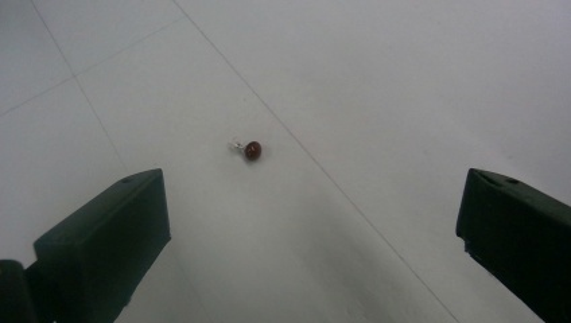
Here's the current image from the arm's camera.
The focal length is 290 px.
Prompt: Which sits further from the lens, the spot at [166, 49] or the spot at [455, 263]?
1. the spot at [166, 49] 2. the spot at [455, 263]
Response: 1

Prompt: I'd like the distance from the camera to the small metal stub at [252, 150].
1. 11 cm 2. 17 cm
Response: 2

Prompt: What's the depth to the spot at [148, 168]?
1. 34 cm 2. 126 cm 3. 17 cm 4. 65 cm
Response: 3

